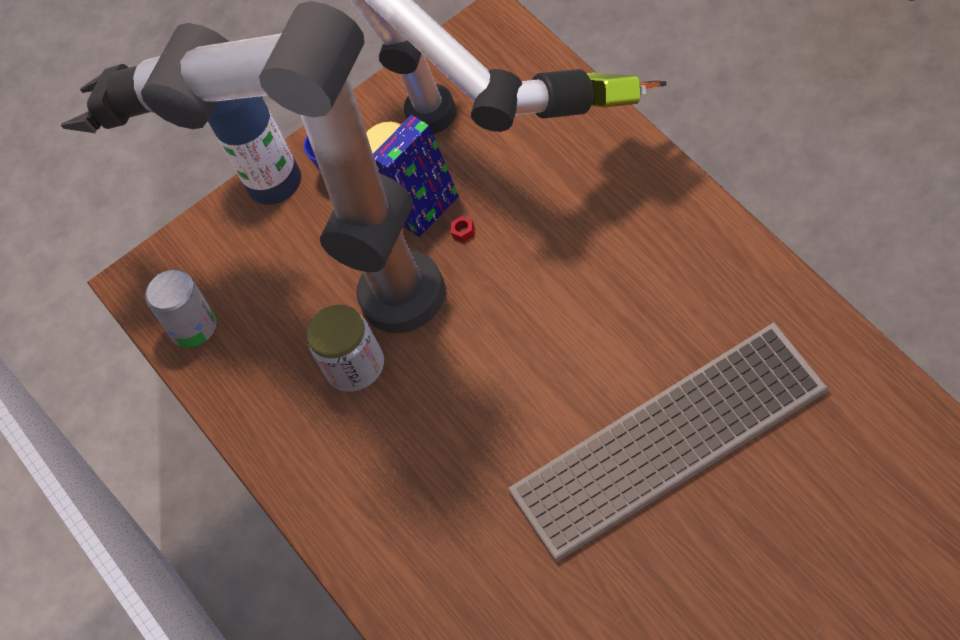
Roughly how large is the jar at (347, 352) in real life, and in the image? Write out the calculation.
True size ≈ 12.7 cm
Edges: (322, 309), (366, 385)
Size in the image = √((366 - 322)² + (385 - 309)²) = 88 px
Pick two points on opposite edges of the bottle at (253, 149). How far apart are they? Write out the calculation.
True size ≈ 8.5 cm
Edges: (231, 161), (281, 135)
Size in the image = √((281 - 231)² + (161 - 135)²) = 56 px
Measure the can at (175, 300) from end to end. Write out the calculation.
True size ≈ 12.4 cm
Edges: (158, 274), (203, 342)
Size in the image = √((203 - 158)² + (342 - 274)²) = 82 px
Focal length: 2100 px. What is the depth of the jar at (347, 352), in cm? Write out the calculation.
Distance from the camera = focal length × true size / size in the image = 2100 × 12.7 / 88 = 303.1 cm
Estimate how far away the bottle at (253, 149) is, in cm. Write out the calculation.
Distance from the camera = focal length × true size / size in the image = 2100 × 8.5 / 56 = 318.8 cm
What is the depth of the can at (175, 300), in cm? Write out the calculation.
Distance from the camera = focal length × true size / size in the image = 2100 × 12.4 / 82 = 317.6 cm
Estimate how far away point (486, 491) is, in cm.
288.3
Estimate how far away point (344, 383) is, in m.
2.996
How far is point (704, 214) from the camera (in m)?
3.040
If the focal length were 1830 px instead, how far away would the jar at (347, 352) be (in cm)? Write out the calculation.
Distance from the camera = focal length × true size / size in the image = 1830 × 12.7 / 88 = 264.1 cm
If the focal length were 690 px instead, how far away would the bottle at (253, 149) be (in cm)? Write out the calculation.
Distance from the camera = focal length × true size / size in the image = 690 × 8.5 / 56 = 104.7 cm
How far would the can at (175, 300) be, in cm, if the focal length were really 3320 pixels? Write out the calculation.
Distance from the camera = focal length × true size / size in the image = 3320 × 12.4 / 82 = 502.0 cm
